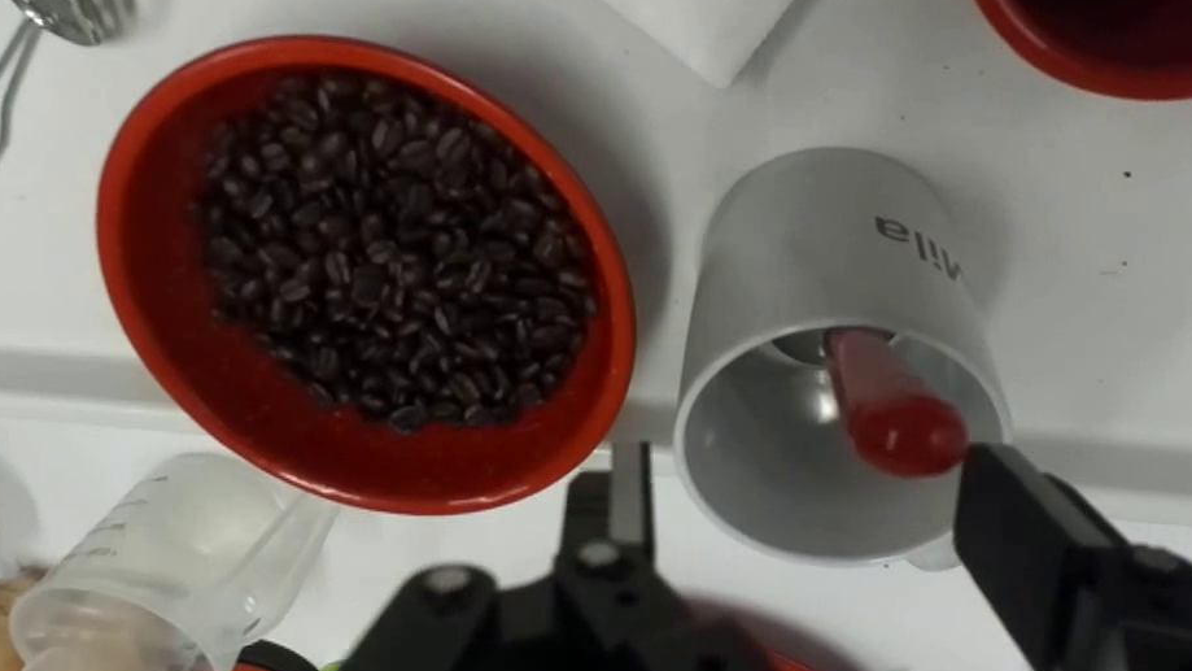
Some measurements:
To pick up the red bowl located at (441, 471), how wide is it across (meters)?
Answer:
around 0.160 meters
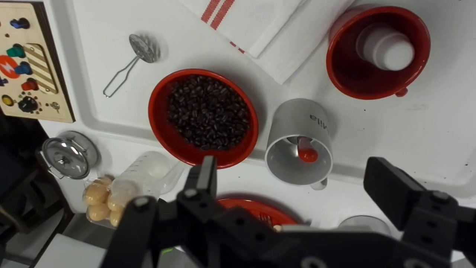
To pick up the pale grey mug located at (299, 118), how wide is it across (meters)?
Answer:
around 0.077 meters
